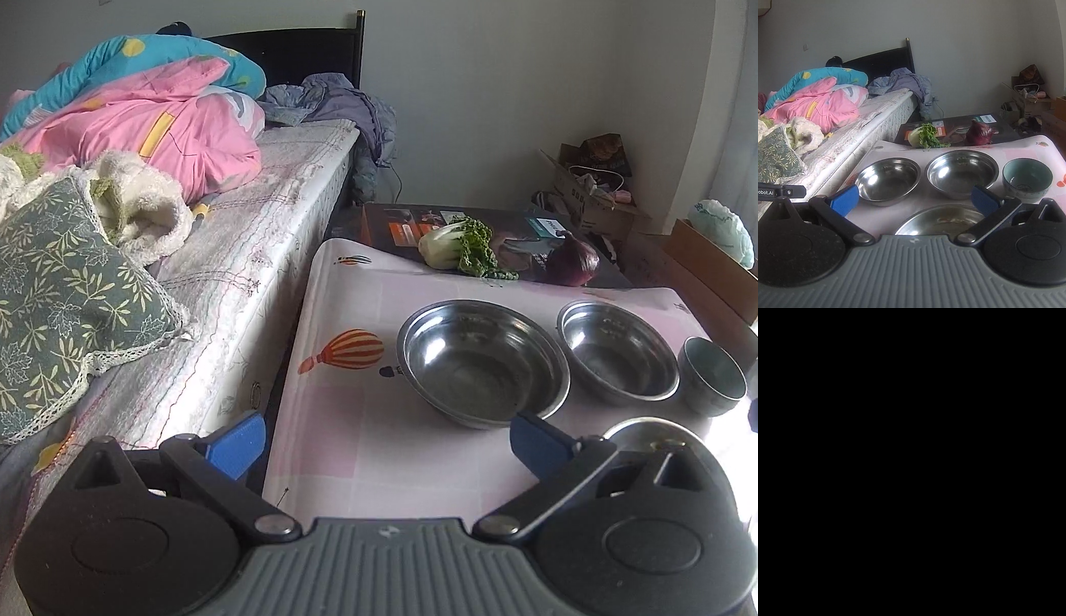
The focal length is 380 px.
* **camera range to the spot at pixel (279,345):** 23.7 inches.
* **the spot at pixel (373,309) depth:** 18.2 inches.
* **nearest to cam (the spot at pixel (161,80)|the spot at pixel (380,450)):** The spot at pixel (380,450).
